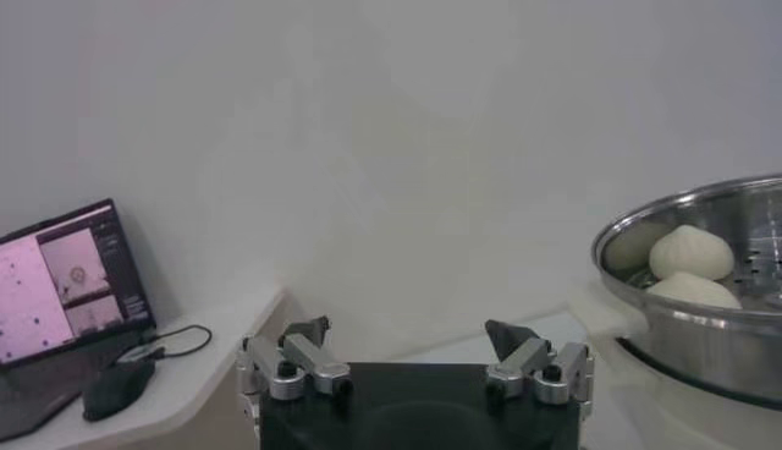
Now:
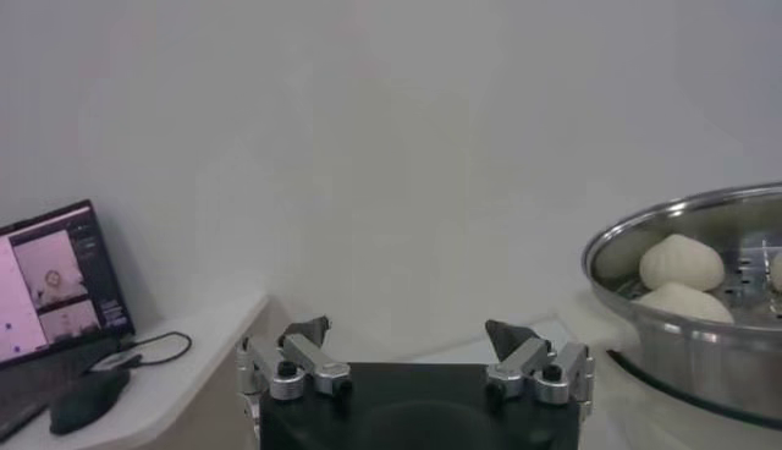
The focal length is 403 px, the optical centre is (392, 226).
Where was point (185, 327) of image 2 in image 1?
[204, 320]
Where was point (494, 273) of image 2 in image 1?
[505, 266]
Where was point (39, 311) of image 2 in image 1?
[65, 306]
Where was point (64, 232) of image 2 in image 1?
[87, 230]
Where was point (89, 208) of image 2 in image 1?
[111, 207]
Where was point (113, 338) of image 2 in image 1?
[135, 331]
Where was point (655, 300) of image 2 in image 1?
[665, 289]
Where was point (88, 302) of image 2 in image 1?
[111, 297]
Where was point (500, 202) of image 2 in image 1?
[510, 196]
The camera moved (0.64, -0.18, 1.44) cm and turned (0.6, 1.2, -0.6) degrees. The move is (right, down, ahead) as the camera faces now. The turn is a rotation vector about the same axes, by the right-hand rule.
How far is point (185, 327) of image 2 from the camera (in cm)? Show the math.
Match in image 1: (204, 320)
Lens distortion: small
Corrected for the turn = (204, 320) rotated by (-0.6, -1.2, 0.6) degrees = (192, 323)
Parallax in x = 192 − 185 = 7 px, too small to triangulate
Depth by eye ≈ 69.0 cm
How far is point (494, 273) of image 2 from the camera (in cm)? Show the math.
Match in image 1: (505, 266)
Lens distortion: small
Corrected for the turn = (505, 266) rotated by (-0.6, -1.2, 0.6) degrees = (496, 271)
Parallax in x = 496 − 494 = 2 px, too small to triangulate
Depth by eye ≈ 71.6 cm
